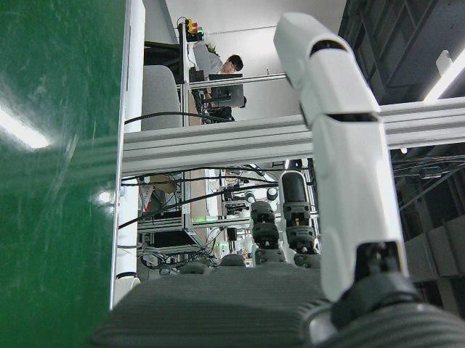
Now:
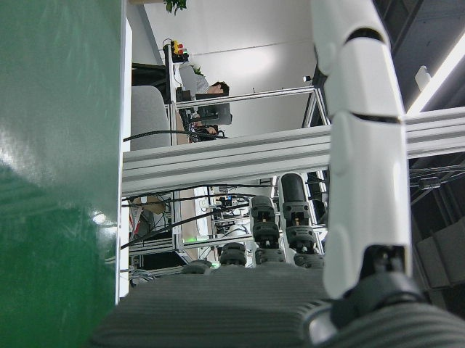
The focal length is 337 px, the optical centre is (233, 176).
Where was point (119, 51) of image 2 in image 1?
[125, 34]
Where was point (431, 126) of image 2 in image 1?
[435, 115]
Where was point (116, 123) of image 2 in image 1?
[120, 105]
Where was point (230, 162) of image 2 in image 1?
[232, 146]
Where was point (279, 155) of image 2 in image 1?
[280, 140]
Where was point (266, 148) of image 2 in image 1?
[267, 133]
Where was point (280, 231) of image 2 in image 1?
moved
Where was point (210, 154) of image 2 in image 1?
[212, 137]
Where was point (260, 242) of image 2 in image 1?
on the gripper
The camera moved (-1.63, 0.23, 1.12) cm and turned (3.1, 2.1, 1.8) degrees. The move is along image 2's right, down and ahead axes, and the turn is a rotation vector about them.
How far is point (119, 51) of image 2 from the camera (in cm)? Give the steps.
In image 1: (125, 34)
Lens distortion: small
Without the rotation = (125, 34) rotated by (-3.1, -2.1, -1.8) degrees = (110, 57)
Disparity in x = 110 - 119 = -9 px, too small to triangulate
Depth ≈ 41.0 cm
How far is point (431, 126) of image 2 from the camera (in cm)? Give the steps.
In image 1: (435, 115)
Lens distortion: small
Without the rotation = (435, 115) rotated by (-3.1, -2.1, -1.8) degrees = (415, 129)
Disparity in x = 415 - 431 = -16 px
Pixels from centre = 415 - 233 = 182 px
Depth = (focal length × move right - pixels from centre × move ahead) / disparity = (337 × (-1.63) - 182 × 1.12) / (-16) = (-549.31 - 203.84) / (-16) = -753.15 / (-16) = 47.1 cm
